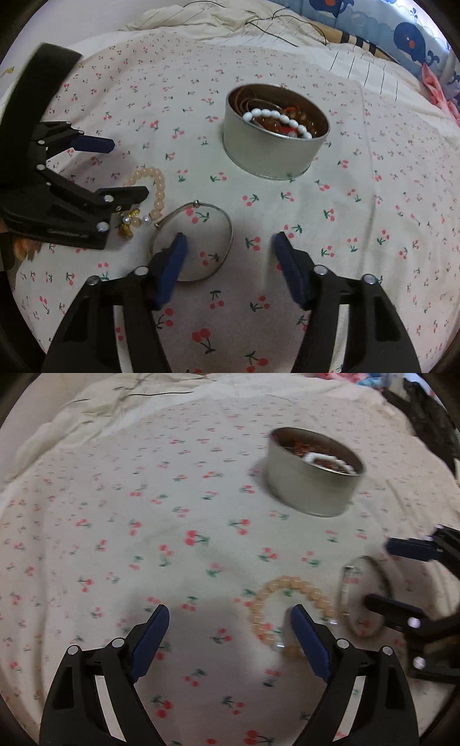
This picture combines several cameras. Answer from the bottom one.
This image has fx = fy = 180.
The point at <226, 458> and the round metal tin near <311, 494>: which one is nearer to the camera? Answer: The round metal tin near <311, 494>
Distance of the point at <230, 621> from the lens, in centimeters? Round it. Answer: About 11 centimetres
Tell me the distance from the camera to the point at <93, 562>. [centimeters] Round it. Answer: About 14 centimetres
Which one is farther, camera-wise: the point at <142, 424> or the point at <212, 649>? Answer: The point at <142, 424>
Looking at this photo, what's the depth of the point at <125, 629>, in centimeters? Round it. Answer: About 11 centimetres
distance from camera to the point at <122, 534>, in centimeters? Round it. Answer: About 15 centimetres
